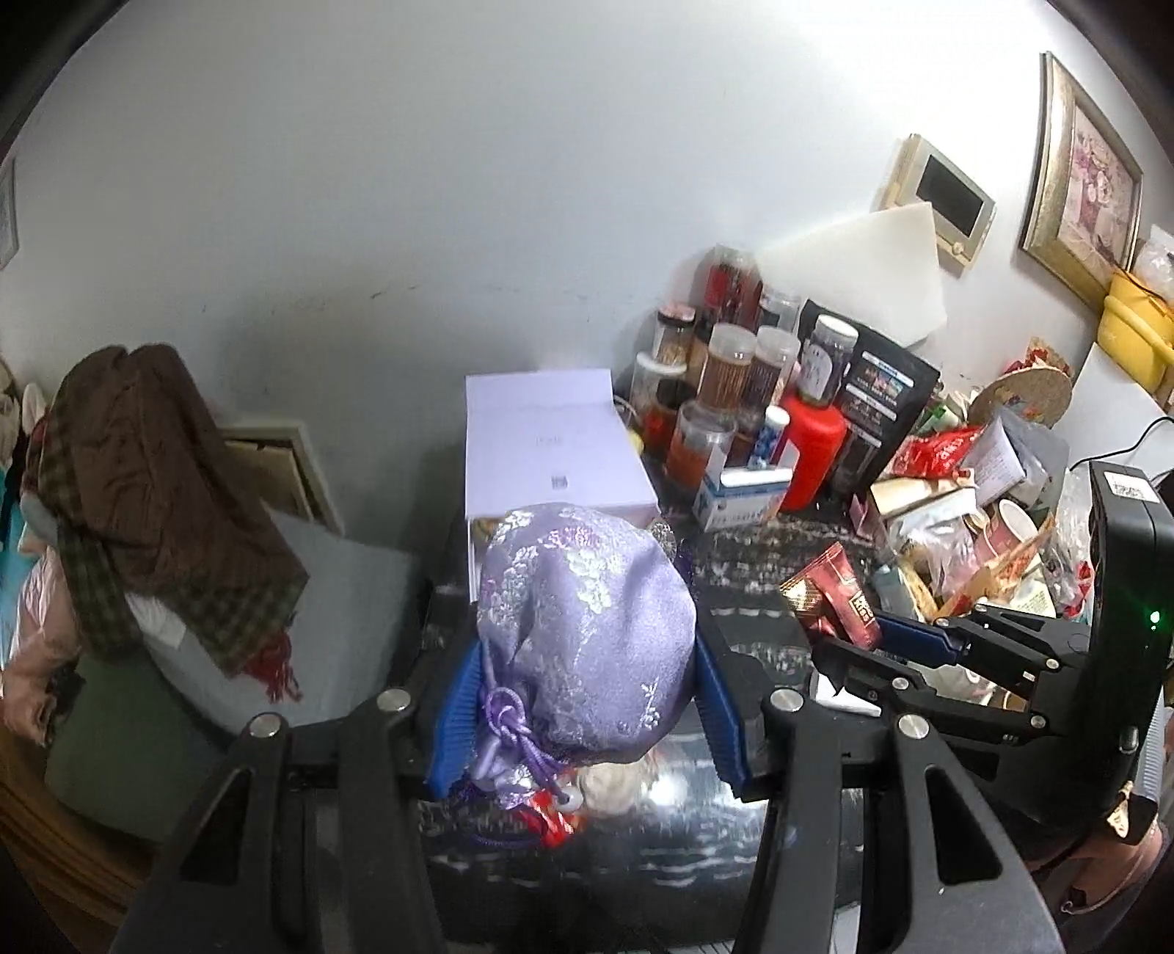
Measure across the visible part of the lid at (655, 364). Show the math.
True span ~ 7.9 cm
Edge pixels: (635, 358), (683, 374)
Apparent span = sqrt((683 - 635)**2 + (374 - 358)**2) = 51 px
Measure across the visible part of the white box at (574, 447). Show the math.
True span ~ 22.3 cm
Edge pixels: (466, 447), (634, 447)
Apparent span = 634 - 466 = 168 px
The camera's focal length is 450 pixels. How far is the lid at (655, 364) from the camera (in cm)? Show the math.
Depth = focal length * true span / apparent span = 450 * 7.9 / 51 = 69.7 cm
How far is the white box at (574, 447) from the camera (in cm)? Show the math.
Depth = focal length * true span / apparent span = 450 * 22.3 / 168 = 59.7 cm
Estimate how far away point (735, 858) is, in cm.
29.5
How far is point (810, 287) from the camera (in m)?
0.575
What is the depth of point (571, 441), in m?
0.598
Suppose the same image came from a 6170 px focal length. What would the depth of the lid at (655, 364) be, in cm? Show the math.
Depth = focal length * true span / apparent span = 6170 * 7.9 / 51 = 955.7 cm
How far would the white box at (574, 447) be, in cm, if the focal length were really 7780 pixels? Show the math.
Depth = focal length * true span / apparent span = 7780 * 22.3 / 168 = 1032.7 cm
